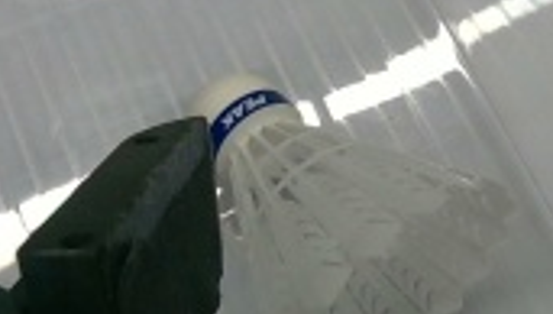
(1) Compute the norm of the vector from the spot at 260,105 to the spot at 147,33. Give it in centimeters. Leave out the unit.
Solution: 6.0
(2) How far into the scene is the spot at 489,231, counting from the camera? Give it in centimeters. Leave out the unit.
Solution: 16.6
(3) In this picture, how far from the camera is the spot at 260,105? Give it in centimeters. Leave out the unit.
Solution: 17.0
